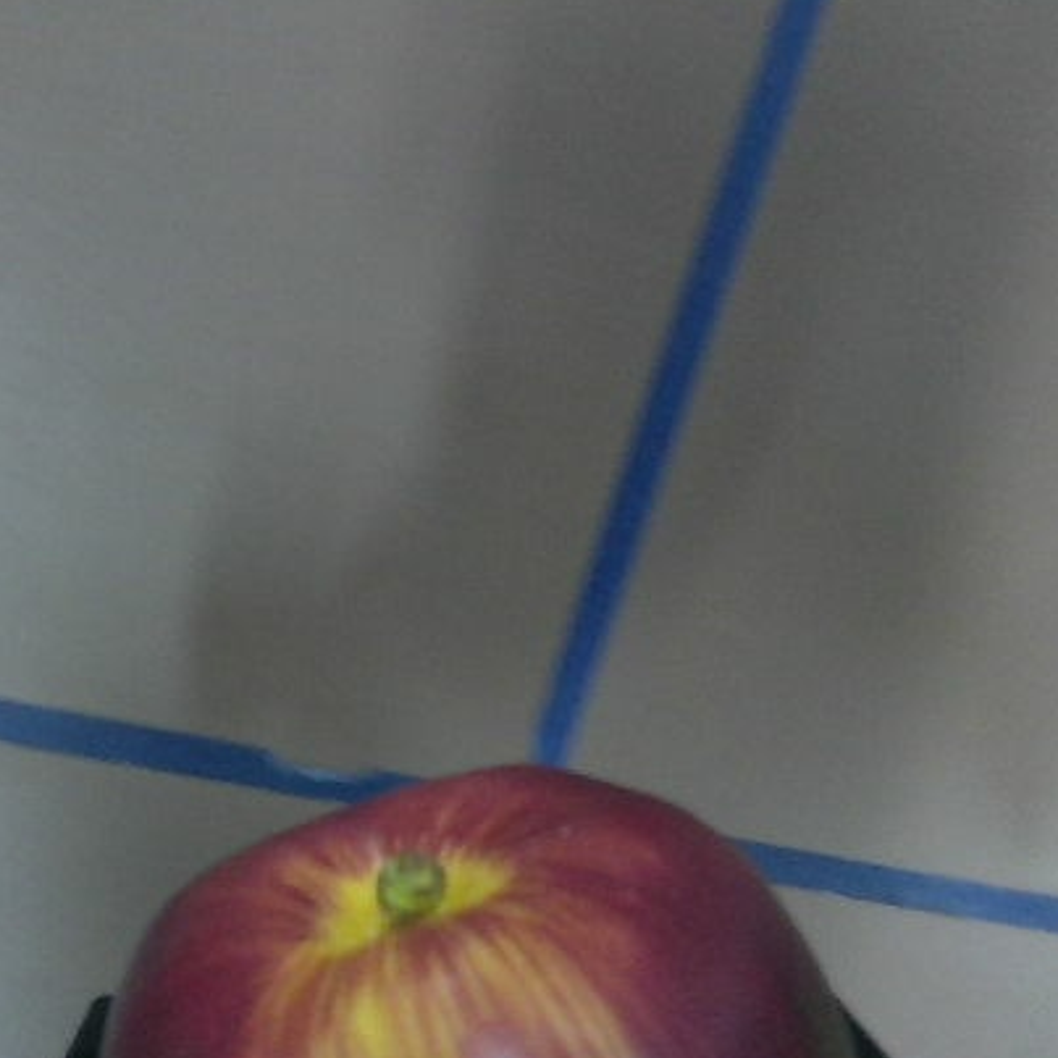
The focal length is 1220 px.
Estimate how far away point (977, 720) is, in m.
0.300
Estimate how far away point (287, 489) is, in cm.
26.2
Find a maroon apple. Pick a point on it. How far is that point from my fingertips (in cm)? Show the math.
Where the fingertips would meet: at (458, 1034), depth ≈ 16.0 cm
Maroon apple: at (500, 993), depth ≈ 13.4 cm
Forward = object depth - fingertip depth = 13.4 - 16.0 = -2.6 cm
Right of the fingertips ≈ 0.3 cm
Down from the fingertips ≈ -1.4 cm
Total distance = sqrt(forward^2 + right^2 + down^2) = sqrt((-2.6)^2 + 0.3^2 + (-1.4)^2) = 3.0 cm
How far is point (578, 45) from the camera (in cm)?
25.1
